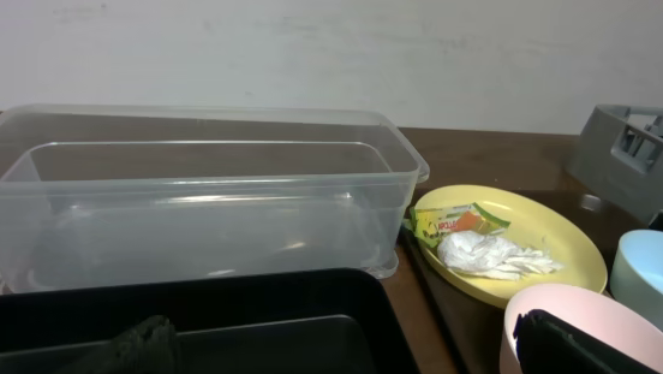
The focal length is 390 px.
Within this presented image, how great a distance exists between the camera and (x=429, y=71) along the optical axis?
1.976 ft

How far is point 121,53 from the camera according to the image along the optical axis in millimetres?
521

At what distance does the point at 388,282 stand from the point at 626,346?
0.18m

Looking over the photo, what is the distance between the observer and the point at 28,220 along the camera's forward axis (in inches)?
9.70

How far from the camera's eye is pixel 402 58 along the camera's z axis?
58.5 cm

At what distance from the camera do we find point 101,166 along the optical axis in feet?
1.21

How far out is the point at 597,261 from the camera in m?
0.36

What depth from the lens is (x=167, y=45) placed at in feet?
1.72

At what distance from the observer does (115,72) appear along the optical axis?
0.53 meters

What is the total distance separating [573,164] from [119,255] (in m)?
0.59

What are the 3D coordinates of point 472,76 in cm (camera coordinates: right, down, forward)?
(22.6, -17.7, 61.9)

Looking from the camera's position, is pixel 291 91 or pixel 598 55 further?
pixel 598 55

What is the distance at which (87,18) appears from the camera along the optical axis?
0.49m

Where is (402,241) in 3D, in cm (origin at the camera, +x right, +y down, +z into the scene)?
(7.2, 5.4, 38.7)

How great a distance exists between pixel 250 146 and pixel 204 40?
229 millimetres

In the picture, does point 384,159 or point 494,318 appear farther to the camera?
point 384,159

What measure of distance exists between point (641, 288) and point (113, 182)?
0.40 metres

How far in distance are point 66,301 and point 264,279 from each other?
0.407 ft

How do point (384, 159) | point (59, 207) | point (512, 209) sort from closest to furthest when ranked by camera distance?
point (59, 207) → point (384, 159) → point (512, 209)

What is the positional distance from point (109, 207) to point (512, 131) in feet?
2.12

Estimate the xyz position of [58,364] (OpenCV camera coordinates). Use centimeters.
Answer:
(-17.1, 11.2, 24.5)

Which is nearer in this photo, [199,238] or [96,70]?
[199,238]

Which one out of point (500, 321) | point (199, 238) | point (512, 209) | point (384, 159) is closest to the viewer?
point (199, 238)
